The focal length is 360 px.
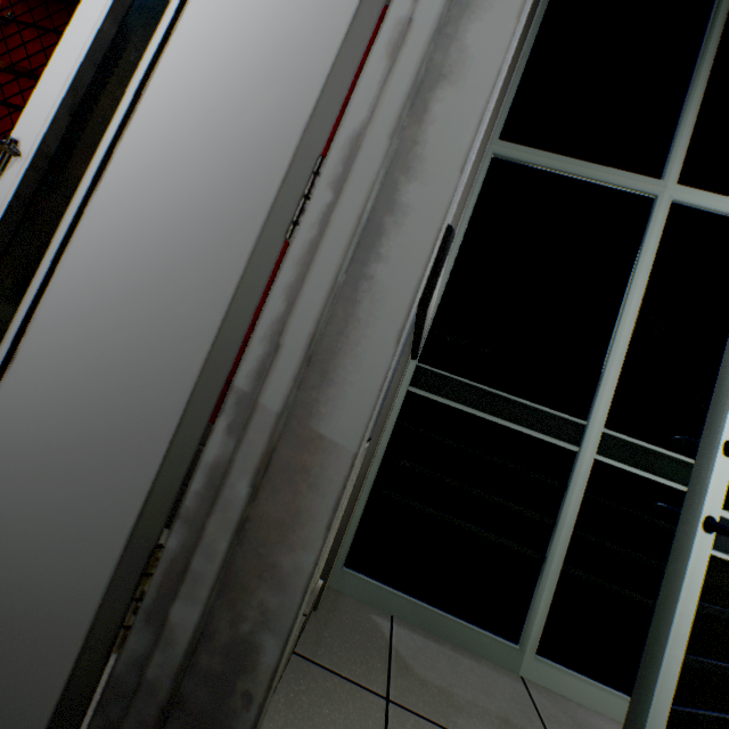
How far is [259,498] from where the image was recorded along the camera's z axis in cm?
60

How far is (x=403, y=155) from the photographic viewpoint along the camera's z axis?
664 millimetres

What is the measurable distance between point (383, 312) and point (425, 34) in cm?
52

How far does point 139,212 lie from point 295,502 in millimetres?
636

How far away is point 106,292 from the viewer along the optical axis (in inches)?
27.5

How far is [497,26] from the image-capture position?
0.68 meters

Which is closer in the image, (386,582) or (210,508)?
(210,508)

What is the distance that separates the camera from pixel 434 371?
1.55 meters

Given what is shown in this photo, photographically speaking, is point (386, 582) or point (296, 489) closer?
point (296, 489)

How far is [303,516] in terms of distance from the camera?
1.92 feet

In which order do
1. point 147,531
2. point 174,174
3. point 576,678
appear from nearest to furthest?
point 147,531
point 174,174
point 576,678

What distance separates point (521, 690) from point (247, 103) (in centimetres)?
186

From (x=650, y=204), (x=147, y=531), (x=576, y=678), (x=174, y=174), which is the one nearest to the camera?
(x=147, y=531)

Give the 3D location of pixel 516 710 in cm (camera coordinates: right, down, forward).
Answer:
(47, 108, 114)

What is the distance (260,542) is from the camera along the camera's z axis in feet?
1.93

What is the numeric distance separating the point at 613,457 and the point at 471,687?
96cm

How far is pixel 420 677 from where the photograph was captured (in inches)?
44.1

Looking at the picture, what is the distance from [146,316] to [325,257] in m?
0.33

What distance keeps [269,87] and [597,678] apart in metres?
2.06

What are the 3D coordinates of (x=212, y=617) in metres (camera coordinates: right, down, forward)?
(-0.24, 0.40, 0.58)

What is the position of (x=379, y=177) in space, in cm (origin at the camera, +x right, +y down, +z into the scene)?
(3, -33, 64)

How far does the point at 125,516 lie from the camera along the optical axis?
556 millimetres

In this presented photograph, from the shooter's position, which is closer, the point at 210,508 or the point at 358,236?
the point at 210,508
